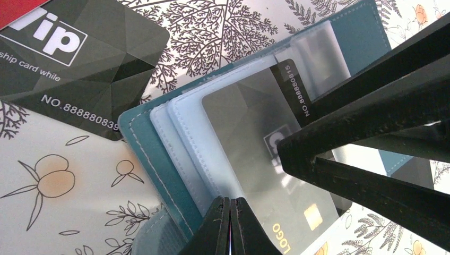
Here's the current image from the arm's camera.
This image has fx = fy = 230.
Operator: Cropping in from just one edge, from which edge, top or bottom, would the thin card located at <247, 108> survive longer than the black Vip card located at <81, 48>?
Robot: Top.
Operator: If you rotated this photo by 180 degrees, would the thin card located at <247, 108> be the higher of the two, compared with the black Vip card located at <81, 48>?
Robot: Yes.
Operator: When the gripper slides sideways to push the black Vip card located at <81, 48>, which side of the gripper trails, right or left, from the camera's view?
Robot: Right.
